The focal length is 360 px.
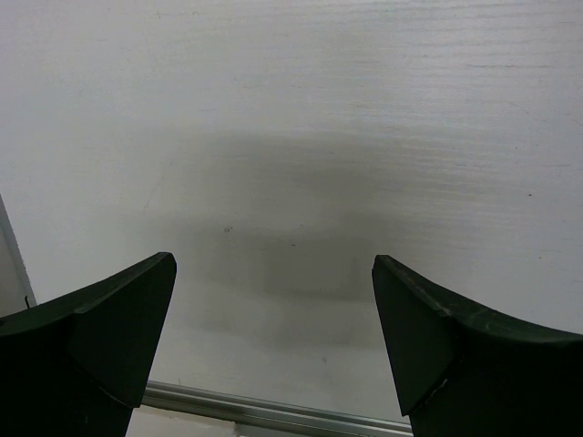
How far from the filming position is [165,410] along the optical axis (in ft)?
0.883

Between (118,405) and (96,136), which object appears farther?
(96,136)

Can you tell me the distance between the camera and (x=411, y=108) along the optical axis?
16.2 cm

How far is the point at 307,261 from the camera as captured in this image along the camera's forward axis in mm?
203

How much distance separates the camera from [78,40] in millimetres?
180

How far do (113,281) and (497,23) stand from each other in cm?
17.5

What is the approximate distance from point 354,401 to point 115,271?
0.591 ft

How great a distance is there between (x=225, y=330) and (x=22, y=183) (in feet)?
0.518

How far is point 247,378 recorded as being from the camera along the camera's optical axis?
246mm

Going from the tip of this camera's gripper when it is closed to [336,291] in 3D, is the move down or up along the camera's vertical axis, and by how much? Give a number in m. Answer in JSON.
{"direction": "down", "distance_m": 0.024}

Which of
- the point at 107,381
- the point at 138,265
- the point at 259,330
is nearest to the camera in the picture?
the point at 107,381

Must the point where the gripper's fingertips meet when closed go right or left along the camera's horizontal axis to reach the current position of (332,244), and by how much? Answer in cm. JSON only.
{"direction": "right", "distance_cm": 3.1}

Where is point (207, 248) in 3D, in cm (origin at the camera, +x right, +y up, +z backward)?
(-4.6, -1.6, -21.3)

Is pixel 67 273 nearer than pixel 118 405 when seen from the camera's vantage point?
No

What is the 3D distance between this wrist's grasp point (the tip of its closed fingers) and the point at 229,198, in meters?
0.062

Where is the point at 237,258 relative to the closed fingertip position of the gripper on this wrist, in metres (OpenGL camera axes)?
(-0.022, -0.005, -0.062)

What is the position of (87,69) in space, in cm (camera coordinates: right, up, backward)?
(-10.3, 8.0, -18.5)

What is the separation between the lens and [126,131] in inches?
7.64

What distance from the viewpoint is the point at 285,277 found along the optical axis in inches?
8.26

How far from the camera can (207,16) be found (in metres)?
0.164

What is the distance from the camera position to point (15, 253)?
0.245 m

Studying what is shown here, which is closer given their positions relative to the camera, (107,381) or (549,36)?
(107,381)

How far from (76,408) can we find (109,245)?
15.8 centimetres

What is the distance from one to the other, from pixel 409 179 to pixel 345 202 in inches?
1.31

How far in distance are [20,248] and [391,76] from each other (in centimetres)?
25.7

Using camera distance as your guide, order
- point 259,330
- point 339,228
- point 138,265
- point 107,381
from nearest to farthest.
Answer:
point 107,381
point 138,265
point 339,228
point 259,330

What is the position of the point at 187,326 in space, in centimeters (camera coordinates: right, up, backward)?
(-6.5, -7.0, -23.9)
